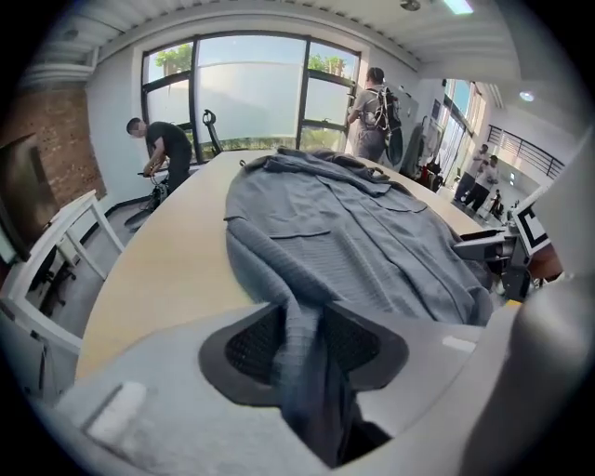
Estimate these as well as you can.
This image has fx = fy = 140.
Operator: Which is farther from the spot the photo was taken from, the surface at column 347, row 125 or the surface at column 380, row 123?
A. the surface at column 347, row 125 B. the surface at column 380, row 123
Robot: A.
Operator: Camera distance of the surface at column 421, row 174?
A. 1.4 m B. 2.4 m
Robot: B.
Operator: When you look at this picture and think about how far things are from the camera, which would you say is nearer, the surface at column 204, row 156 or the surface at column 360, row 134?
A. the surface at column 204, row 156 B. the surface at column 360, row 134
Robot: B.
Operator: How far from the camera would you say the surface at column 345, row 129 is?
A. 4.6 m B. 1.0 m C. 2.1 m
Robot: C.
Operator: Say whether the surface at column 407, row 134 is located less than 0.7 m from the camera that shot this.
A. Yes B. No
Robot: B.
